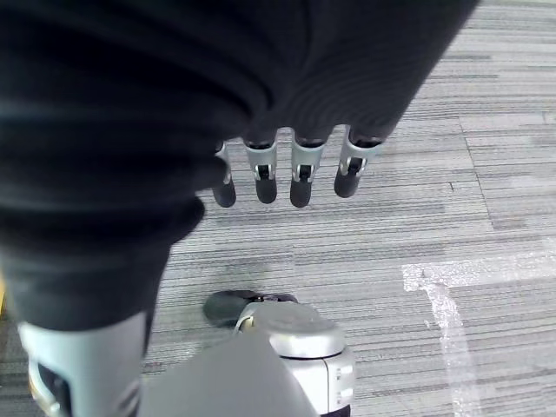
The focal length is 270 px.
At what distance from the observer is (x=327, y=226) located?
0.636m

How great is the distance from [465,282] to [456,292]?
1.29 inches

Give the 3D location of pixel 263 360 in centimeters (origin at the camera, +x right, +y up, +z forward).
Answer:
(-0.1, -10.8, 21.3)

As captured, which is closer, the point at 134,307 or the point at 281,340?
the point at 134,307

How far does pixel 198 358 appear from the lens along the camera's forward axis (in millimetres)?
210

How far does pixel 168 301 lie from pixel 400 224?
54.8 cm

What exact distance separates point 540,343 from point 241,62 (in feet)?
2.845

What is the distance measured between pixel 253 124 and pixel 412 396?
0.669 metres

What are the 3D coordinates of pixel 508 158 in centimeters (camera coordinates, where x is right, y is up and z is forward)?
(64.5, 16.7, 72.5)

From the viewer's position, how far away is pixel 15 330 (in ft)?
1.778

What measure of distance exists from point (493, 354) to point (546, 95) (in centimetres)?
77.3

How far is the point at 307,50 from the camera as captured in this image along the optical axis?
0.209 feet

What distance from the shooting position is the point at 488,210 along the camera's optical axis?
2.221 feet

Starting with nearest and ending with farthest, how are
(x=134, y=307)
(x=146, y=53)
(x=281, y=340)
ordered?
(x=146, y=53) → (x=134, y=307) → (x=281, y=340)

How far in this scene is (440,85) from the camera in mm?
776

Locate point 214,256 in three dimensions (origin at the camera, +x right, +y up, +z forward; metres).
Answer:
(-0.111, -0.076, 0.598)

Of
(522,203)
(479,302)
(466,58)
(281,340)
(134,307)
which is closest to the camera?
(134,307)

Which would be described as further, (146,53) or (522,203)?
(522,203)

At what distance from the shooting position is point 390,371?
0.557 metres

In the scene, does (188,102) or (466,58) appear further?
(466,58)

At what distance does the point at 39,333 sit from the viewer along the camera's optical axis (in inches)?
2.43

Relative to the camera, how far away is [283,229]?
0.626 m

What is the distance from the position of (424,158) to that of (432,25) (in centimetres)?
75.2
